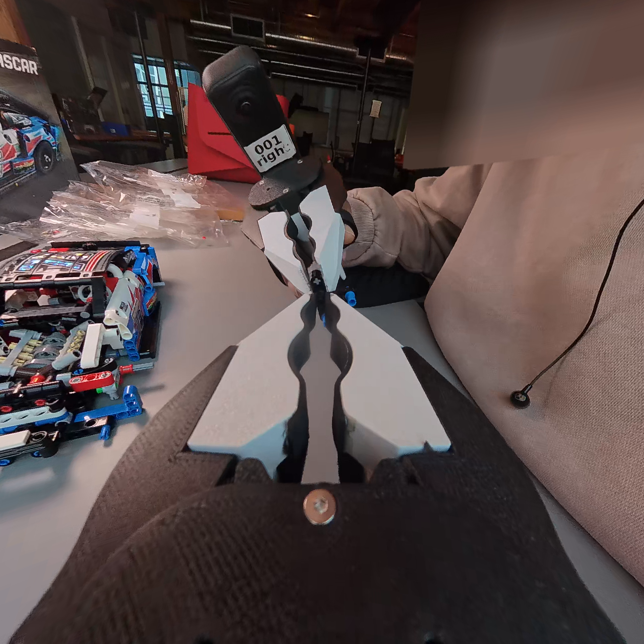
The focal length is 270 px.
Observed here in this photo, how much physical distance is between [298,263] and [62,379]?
182 millimetres

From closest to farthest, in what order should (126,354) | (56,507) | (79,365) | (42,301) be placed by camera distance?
(56,507), (79,365), (126,354), (42,301)

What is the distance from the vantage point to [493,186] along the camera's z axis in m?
0.270

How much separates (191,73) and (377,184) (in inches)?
150.80

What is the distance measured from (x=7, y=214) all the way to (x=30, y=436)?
52.1 centimetres

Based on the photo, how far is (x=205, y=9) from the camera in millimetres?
4299

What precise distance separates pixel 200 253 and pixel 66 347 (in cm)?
30.4

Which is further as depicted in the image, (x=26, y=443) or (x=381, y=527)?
(x=26, y=443)

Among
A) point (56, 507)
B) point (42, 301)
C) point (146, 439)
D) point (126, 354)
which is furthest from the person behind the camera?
point (42, 301)

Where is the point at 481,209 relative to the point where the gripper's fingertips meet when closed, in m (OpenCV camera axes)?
(0.165, -0.102, 0.127)

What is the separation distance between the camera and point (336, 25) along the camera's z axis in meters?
4.480

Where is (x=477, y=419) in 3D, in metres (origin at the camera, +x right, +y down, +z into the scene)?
(0.041, 0.026, 0.071)

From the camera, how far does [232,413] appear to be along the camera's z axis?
0.236 ft

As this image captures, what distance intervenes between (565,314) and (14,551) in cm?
34.5

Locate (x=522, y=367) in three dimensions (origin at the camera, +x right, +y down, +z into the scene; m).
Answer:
(0.155, 0.035, 0.209)

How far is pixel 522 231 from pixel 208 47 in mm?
6640

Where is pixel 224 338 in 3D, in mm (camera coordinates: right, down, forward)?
(-102, 18, 283)

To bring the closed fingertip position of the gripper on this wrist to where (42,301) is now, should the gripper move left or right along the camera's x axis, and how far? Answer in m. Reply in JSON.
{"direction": "left", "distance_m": 0.292}

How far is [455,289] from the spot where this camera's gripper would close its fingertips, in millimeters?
201

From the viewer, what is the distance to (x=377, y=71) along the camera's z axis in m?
4.765

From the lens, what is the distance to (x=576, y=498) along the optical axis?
164mm

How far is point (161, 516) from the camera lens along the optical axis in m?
0.051

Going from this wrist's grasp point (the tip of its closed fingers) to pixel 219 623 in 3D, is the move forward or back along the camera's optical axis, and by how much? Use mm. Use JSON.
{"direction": "back", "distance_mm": 115}

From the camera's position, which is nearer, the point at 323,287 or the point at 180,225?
the point at 323,287

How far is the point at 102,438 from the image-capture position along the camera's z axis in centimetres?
17.8

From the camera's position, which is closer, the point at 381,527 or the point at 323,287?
the point at 381,527

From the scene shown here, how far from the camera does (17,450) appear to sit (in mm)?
150
